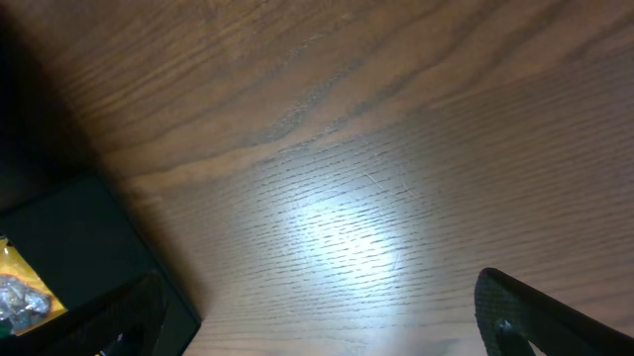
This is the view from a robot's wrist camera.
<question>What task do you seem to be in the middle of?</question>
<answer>Unclear; perhaps moving over a table</answer>
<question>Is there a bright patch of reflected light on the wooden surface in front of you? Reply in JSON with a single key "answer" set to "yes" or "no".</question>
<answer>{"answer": "yes"}</answer>
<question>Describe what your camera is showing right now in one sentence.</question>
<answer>A brown wood-grain surface with a glare spot fills most of the view, with dark gripper fingertips at the bottom corners and a dark, box-like object at the left beside something yellow and shiny.</answer>
<question>What's the distance from my viewpoint to the box @ [69, 248]? Use centimeters.</question>
<answer>~22.2 cm.</answer>
